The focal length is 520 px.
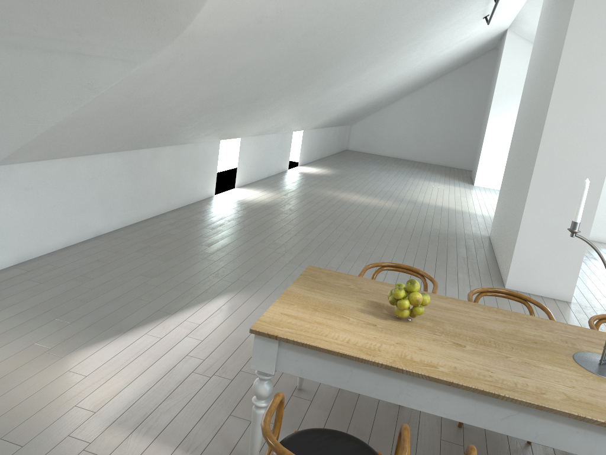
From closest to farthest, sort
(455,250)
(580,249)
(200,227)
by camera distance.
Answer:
(580,249) → (200,227) → (455,250)

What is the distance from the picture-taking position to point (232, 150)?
75.8 ft

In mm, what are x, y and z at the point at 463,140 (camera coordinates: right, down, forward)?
(5572, -2481, 18193)

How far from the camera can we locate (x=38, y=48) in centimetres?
390

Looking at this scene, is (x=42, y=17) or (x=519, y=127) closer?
(x=42, y=17)

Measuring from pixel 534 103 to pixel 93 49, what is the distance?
5.25 meters

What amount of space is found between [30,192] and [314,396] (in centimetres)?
314

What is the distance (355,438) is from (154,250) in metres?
3.85

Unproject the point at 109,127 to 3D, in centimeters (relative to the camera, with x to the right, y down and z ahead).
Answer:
(-175, -76, 473)

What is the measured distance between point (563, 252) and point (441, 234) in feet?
8.22

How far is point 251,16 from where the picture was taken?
382 cm

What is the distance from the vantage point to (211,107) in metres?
5.94

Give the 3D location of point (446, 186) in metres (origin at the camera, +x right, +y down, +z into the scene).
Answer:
(3.70, -0.65, 13.51)

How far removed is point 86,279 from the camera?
14.9 ft

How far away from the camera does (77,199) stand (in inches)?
208

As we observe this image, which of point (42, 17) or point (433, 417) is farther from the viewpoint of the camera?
point (42, 17)

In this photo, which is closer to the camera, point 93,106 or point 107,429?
point 107,429

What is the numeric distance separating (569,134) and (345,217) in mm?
3663

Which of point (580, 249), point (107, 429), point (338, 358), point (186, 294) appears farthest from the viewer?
point (580, 249)

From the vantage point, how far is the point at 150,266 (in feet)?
16.6

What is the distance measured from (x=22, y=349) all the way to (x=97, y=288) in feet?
3.60

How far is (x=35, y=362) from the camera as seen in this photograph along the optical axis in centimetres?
322

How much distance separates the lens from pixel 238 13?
12.0ft
